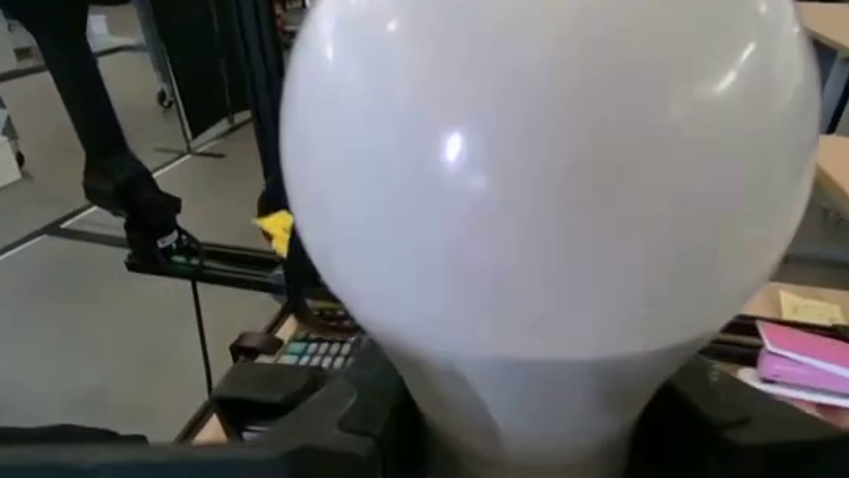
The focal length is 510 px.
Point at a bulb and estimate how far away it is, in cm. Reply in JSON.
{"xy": [551, 109], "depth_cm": 5.1}
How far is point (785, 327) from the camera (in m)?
0.555
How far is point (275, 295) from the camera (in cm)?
69.7
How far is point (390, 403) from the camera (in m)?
0.065
